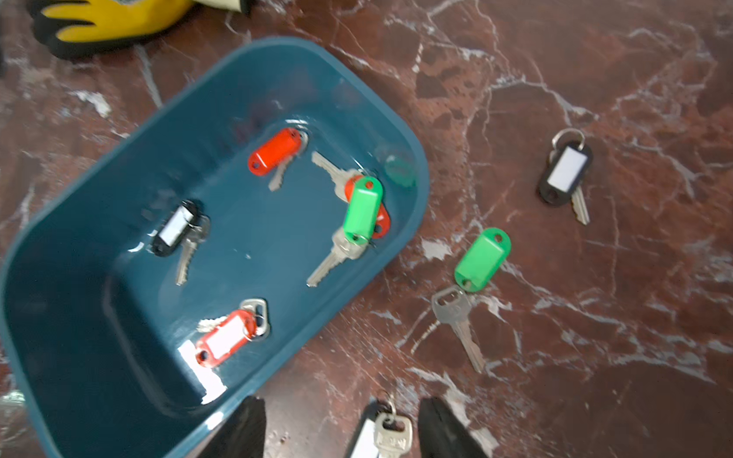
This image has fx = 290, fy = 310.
Q: Can you tell if point 86,190 is more than 0.08 meters away from the camera?
A: yep
Q: Can you tell if point 62,228 is more than 0.4 meters away from the camera?
A: nope
Q: Can you tell if the storage box at 68,322 is more than 0.085 meters away from the camera?
A: yep
Q: Can you tell if the tabletop at 610,407 is more than 0.1 meters away from the camera?
A: yep
Q: Can you tell if point 149,103 is more than 0.1 meters away from the camera?
A: yep
